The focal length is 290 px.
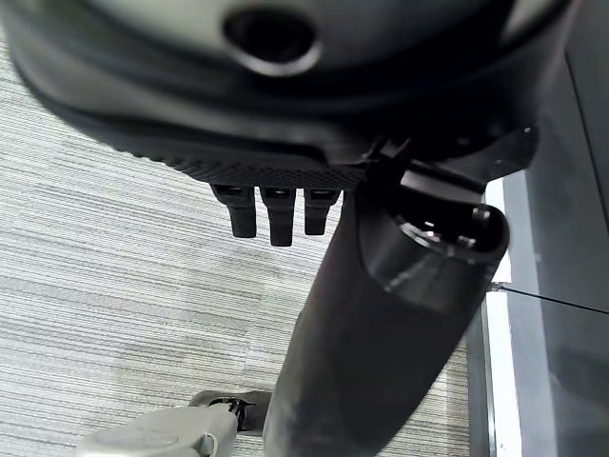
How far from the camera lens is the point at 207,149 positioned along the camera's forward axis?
2.41 inches

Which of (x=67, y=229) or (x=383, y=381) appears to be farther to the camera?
(x=67, y=229)

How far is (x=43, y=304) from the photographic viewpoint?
0.539m

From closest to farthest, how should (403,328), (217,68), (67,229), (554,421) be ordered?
1. (217,68)
2. (403,328)
3. (554,421)
4. (67,229)

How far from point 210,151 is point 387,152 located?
0.038 m

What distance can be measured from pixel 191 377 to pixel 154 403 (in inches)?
2.85

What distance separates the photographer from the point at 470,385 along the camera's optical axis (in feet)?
2.087

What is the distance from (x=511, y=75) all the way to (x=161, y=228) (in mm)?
668

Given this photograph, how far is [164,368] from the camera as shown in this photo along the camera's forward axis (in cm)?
54.5

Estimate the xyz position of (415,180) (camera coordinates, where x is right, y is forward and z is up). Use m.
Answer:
(0.021, 0.063, 0.013)

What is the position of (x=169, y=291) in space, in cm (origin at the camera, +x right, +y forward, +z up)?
(-29.7, 57.8, -10.4)

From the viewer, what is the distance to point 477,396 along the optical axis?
0.621 metres

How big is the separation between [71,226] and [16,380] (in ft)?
0.958

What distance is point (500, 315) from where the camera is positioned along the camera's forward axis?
22.13 inches

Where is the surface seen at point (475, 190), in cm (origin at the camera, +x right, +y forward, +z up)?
(3.7, 6.7, 1.1)

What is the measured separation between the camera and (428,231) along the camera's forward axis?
6.4 cm

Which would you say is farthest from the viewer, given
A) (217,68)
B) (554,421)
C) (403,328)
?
(554,421)

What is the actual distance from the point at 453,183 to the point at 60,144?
827 millimetres

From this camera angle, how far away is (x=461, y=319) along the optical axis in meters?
0.063

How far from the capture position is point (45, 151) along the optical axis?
60.8 cm

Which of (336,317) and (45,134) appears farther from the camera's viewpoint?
(45,134)

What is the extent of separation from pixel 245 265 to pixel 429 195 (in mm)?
583
